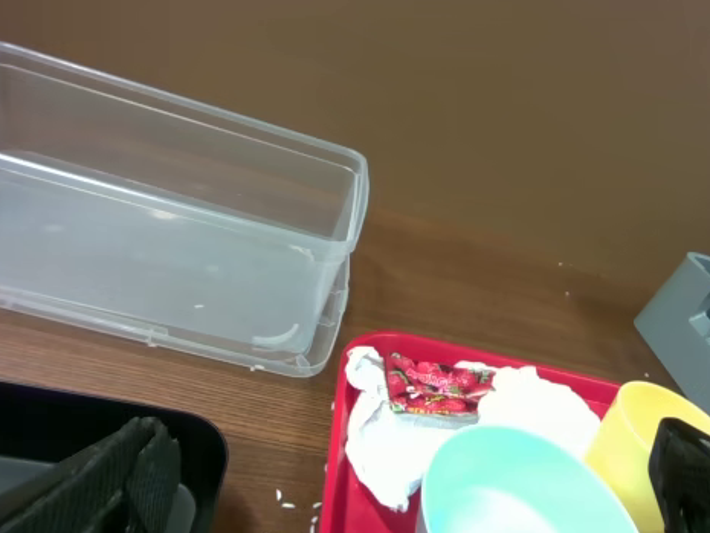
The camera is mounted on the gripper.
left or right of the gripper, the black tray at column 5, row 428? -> Left.
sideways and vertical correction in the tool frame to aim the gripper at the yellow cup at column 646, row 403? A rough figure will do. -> Right 15 centimetres, down 14 centimetres.
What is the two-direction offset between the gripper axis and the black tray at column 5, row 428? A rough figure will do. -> Left 19 centimetres, down 9 centimetres.
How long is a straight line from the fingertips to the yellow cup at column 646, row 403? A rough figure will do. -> ~27 centimetres.
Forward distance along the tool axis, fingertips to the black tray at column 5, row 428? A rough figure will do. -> ~10 centimetres.
